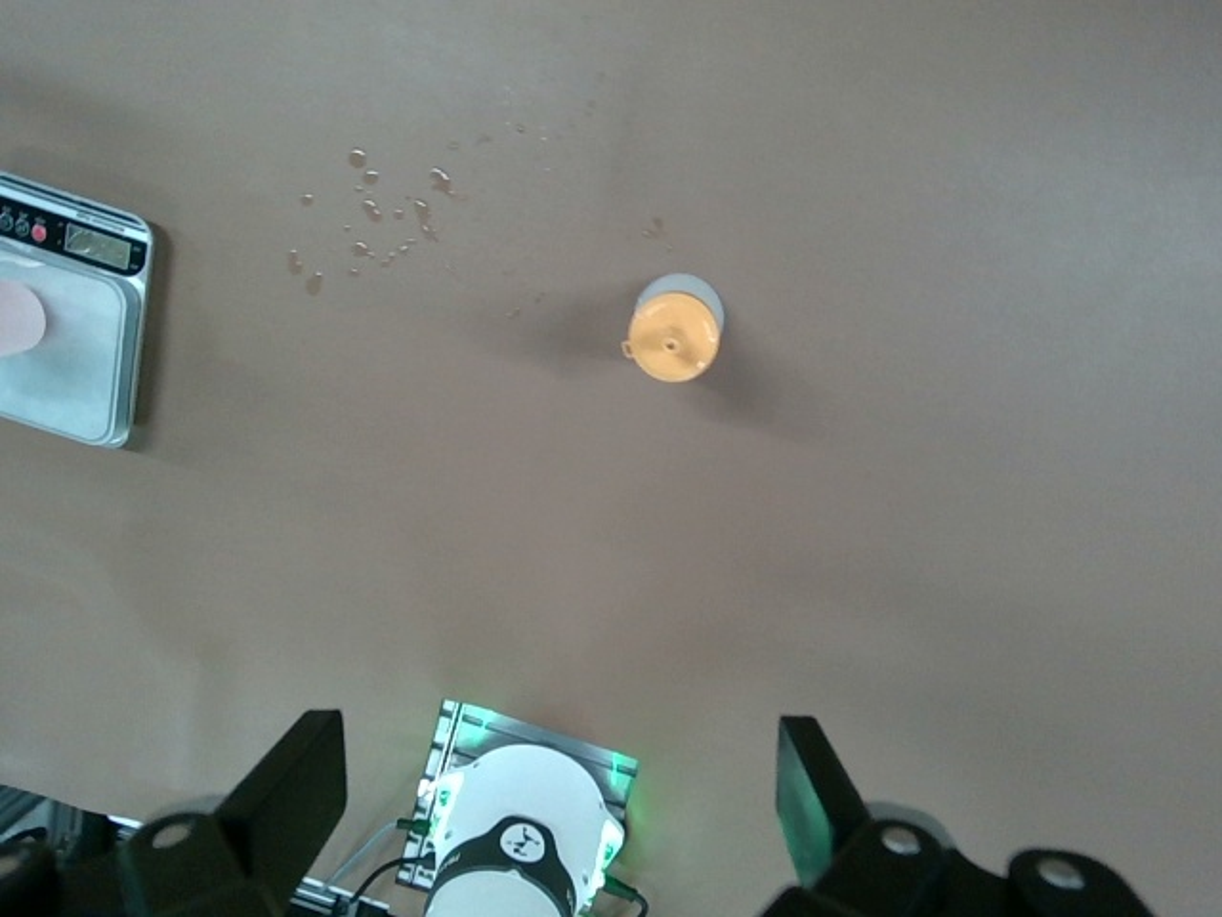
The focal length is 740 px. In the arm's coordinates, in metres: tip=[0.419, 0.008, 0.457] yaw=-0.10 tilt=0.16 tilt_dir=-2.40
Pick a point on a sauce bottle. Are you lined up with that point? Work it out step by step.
Sauce bottle: pixel (674, 331)
Where the gripper would land: (655, 405)
Offset right in the picture: about 0.018 m
Offset up in the picture: about 0.070 m
Picture right, in the arm's axes = (cos(yaw), sin(yaw)) = (cos(-0.10), sin(-0.10)) = (0.995, -0.100)
Picture up, in the arm's axes = (-sin(yaw), cos(yaw)) = (0.100, 0.995)
Move = offset right * picture right + offset up * picture up = 0.018 * (0.995, -0.100) + 0.070 * (0.100, 0.995) = (0.025, 0.068) m
Target = tip + move = (0.419, 0.008) + (0.025, 0.068) = (0.444, 0.076) m
Length of the move = sqrt(0.025^2 + 0.068^2) = 0.072 m
Lined up (within 0.02 m)? 0.072 >= 0.02, so no
